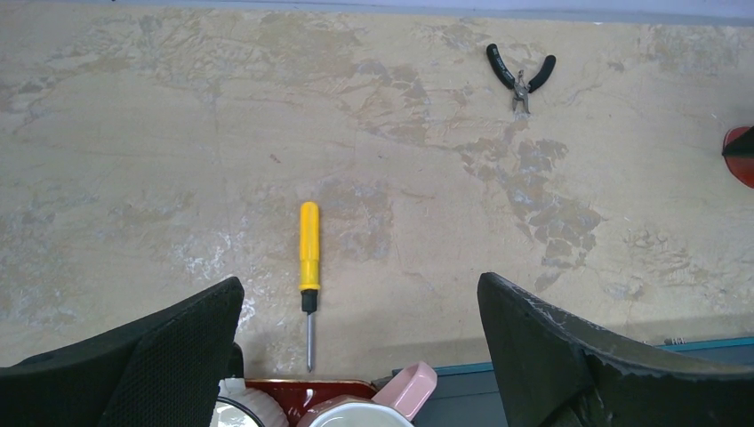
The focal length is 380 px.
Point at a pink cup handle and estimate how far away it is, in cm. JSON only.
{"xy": [404, 395], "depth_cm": 23.4}
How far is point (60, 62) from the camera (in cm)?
37.8
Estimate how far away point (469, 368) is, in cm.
29.8
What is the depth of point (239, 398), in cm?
23.5
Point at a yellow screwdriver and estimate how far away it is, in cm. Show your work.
Location: (309, 211)
Edges: (309, 201), (309, 371)
Size in the image = 371 - 201 = 170 px
Actual size ≈ 14.7 cm
Distance from the camera = focal length × actual size / size in the image = 380 × 14.7 / 170 = 32.9 cm
